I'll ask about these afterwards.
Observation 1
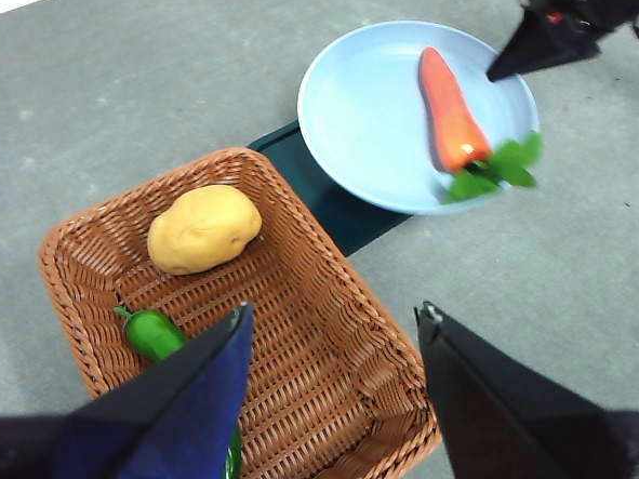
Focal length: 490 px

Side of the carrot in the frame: right.
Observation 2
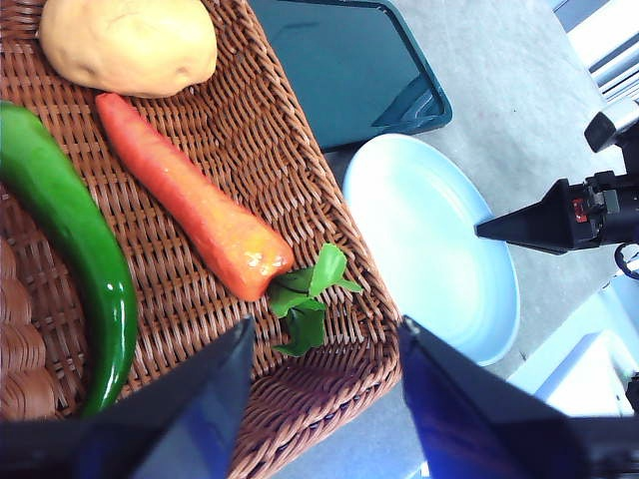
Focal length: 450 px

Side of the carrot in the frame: left.
